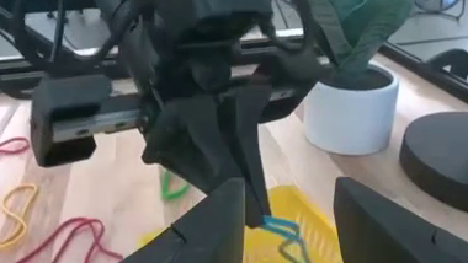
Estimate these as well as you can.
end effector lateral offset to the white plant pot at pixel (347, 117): Right by 0.084 m.
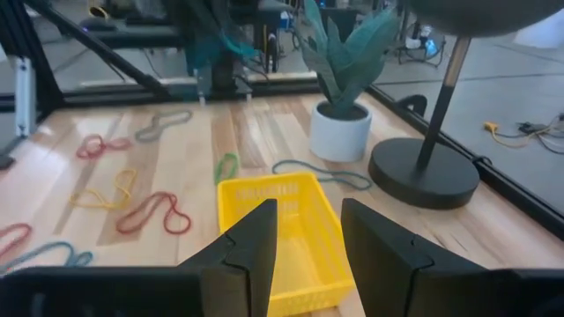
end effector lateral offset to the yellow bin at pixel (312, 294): Right by 0.013 m.
